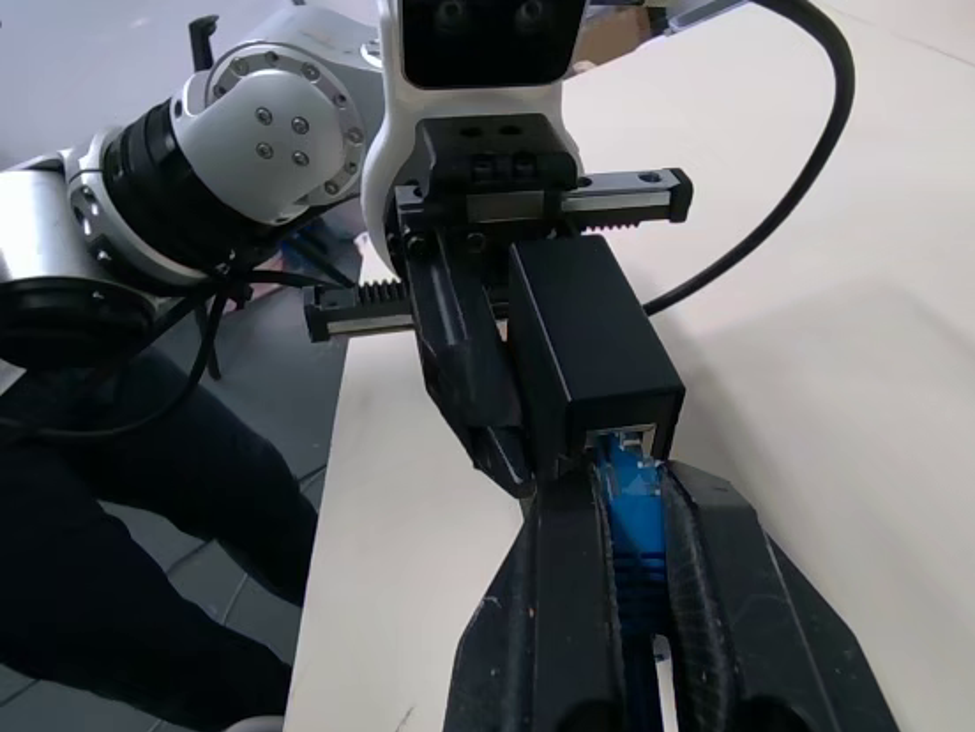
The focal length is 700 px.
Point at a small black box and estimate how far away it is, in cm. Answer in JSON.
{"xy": [597, 372], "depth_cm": 11.5}
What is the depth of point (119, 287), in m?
0.27
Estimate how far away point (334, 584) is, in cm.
26.4
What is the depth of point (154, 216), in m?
0.25
